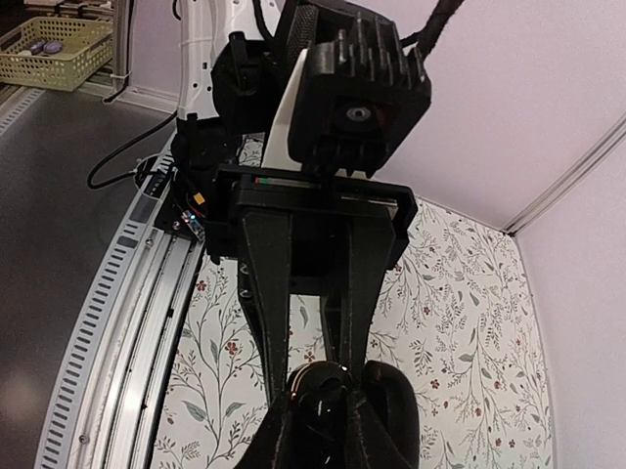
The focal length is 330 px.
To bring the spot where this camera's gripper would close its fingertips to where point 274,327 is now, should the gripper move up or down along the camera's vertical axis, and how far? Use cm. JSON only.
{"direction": "up", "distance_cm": 1.8}

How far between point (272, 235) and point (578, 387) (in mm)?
724

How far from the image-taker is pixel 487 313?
0.58 metres

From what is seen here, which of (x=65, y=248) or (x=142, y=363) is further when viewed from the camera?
(x=65, y=248)

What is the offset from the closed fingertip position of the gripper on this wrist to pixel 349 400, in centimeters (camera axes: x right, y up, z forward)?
(0.8, 0.6, -0.9)

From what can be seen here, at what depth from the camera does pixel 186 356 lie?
365 millimetres

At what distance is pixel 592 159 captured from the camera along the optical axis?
1.890 feet

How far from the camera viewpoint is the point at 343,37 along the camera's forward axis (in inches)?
2.95

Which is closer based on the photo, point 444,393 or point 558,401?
point 444,393

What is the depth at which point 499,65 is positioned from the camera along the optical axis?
49.6 centimetres

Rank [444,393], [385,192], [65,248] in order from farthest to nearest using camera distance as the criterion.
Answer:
[444,393] > [65,248] > [385,192]

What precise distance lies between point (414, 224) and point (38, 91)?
0.84m

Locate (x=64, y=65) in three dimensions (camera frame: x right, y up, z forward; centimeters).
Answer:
(-49.4, 32.8, 47.2)

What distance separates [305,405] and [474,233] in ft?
2.39

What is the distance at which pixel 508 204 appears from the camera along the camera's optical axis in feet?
2.48

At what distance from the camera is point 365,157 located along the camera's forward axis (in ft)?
0.35

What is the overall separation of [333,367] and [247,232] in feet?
0.20

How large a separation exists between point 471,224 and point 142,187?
2.262 ft

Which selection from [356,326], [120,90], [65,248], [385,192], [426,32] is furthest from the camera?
[120,90]

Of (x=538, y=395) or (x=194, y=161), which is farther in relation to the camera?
(x=538, y=395)

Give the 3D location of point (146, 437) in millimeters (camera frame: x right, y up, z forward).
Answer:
(-188, -230, 292)

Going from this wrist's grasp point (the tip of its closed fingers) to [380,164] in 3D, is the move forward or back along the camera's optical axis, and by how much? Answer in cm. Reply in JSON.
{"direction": "forward", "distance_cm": 1.8}

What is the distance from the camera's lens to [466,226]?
2.332 ft

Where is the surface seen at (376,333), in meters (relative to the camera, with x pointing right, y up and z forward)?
(0.092, -0.151, 0.476)

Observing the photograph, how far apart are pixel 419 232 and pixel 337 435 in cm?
59.4

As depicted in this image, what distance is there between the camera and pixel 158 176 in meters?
0.49

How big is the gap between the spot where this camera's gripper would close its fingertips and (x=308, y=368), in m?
0.01
